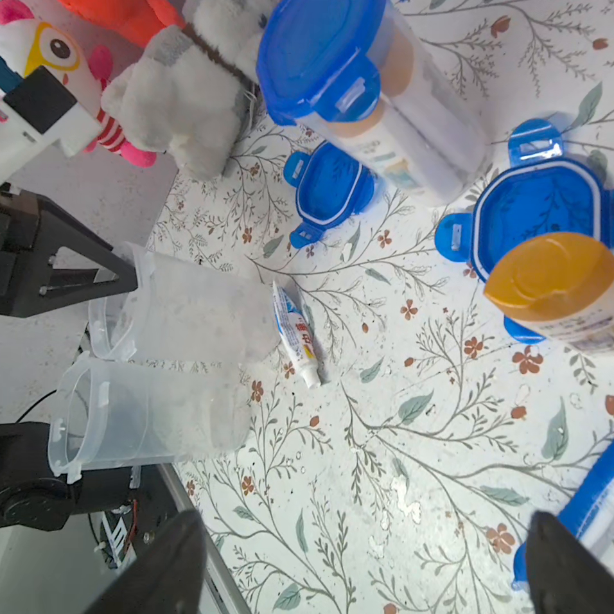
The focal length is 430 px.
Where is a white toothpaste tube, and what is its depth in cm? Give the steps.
Pixel: (291, 324)
Edge pixels: (281, 289), (312, 387)
Apparent size = sqrt((312 - 281)^2 + (387 - 289)^2) = 103 px
True size: about 9.0 cm
Depth = focal length * true size / apparent size = 430 * 9.0 / 103 = 37.6 cm
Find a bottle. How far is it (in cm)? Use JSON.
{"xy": [557, 286], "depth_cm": 14.2}
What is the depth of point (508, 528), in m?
0.247
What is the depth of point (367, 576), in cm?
29.7
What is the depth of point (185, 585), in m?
0.086
